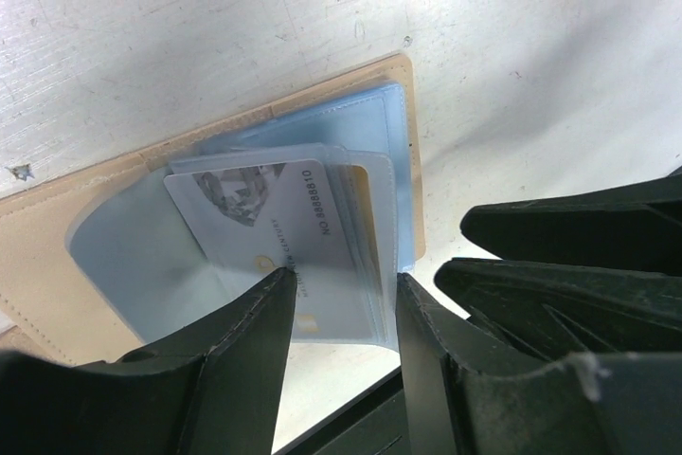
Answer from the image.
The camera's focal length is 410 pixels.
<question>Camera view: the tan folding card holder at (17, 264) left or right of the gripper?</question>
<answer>Left.</answer>
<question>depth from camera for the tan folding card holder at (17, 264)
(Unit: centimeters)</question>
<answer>~12.6 centimeters.</answer>
